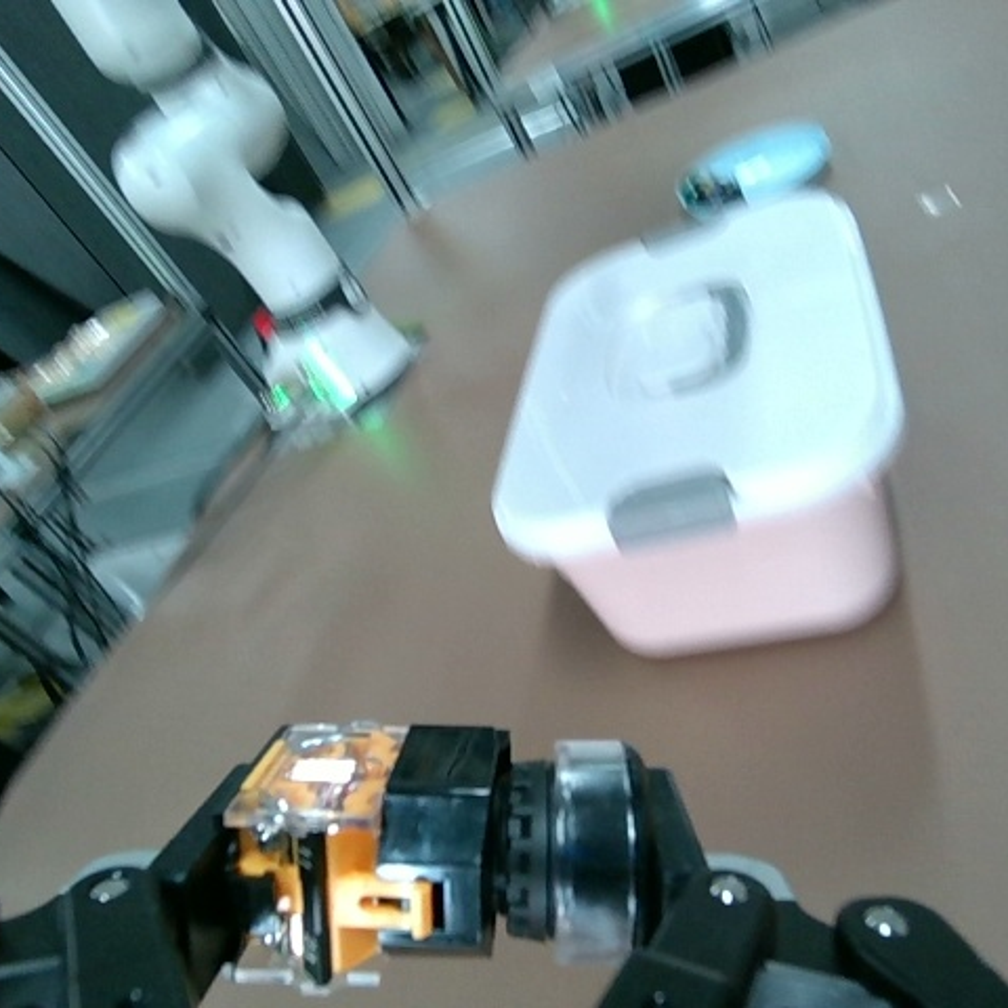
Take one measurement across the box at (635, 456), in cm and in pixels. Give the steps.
Actual size ≈ 22.4 cm
Opposite edges: (493, 492), (899, 391)
Apparent size = √((899 - 493)² + (492 - 391)²) = 418 px
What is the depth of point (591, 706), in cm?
54.7
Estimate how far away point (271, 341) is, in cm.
105.8
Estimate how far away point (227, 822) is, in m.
0.130
